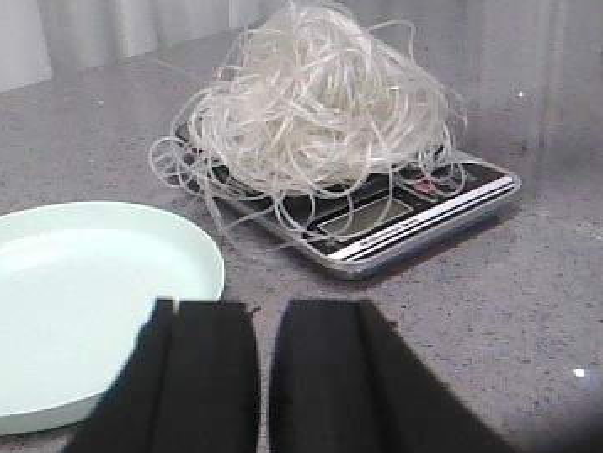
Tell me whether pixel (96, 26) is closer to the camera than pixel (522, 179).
no
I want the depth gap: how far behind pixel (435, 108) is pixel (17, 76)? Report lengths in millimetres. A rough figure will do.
284mm
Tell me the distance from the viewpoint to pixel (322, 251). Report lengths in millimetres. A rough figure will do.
442mm
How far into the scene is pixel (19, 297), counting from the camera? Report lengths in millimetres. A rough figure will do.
451mm
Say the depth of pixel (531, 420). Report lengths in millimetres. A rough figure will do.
356mm
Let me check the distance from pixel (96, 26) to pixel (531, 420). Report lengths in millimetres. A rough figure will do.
635mm
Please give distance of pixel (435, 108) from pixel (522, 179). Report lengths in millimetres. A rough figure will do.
90mm
